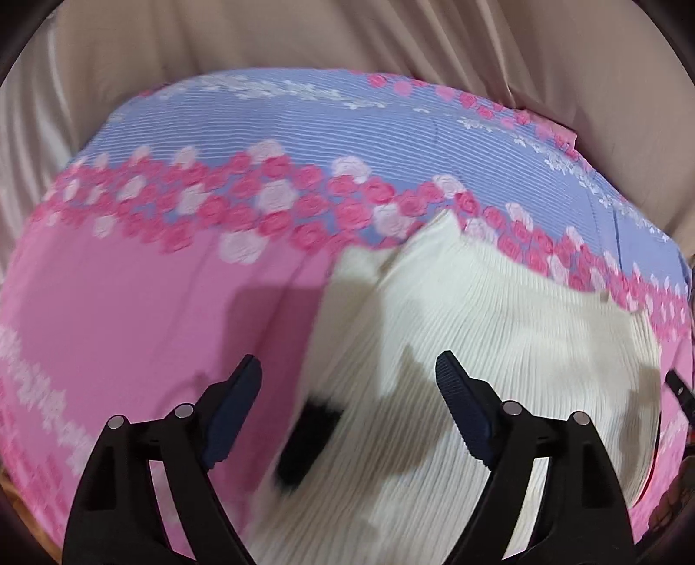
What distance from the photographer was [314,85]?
1.011 ft

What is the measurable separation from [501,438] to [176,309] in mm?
211

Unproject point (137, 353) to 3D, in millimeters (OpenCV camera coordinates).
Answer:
(-163, 54, 156)

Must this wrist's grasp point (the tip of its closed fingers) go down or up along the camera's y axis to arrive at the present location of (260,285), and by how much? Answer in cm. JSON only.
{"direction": "up", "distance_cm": 3.4}

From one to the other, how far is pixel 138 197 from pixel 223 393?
0.271 metres

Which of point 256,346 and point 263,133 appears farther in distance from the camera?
point 263,133

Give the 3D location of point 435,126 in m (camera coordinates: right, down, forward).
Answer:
(0.108, -0.191, 0.273)

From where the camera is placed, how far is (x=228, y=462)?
0.132m

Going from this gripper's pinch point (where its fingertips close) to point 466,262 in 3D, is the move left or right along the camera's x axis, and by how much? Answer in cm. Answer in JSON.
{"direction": "right", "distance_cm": 9.6}

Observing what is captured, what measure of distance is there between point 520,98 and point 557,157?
12.5cm

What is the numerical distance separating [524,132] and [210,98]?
485 millimetres

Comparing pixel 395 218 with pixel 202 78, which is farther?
pixel 202 78

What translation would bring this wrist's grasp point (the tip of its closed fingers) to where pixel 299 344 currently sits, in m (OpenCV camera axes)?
(-0.032, 0.005, 0.043)

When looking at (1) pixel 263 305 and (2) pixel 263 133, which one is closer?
(1) pixel 263 305

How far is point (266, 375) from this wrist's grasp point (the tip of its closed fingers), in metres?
0.066

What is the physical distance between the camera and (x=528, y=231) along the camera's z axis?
0.794 feet

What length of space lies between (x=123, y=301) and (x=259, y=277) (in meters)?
0.133

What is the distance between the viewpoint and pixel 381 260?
195mm

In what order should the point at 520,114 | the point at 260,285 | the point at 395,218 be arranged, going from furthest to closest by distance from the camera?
1. the point at 520,114
2. the point at 395,218
3. the point at 260,285

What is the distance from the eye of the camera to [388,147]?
26.3 centimetres

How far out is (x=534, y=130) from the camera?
32.6cm

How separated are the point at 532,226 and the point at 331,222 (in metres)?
0.225

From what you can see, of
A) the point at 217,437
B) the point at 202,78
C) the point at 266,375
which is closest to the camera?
the point at 217,437

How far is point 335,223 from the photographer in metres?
0.218

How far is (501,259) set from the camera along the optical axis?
0.682 feet

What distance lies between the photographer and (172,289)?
0.181 m

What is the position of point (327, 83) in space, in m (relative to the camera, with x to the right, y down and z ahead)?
(-0.029, -0.297, 0.316)
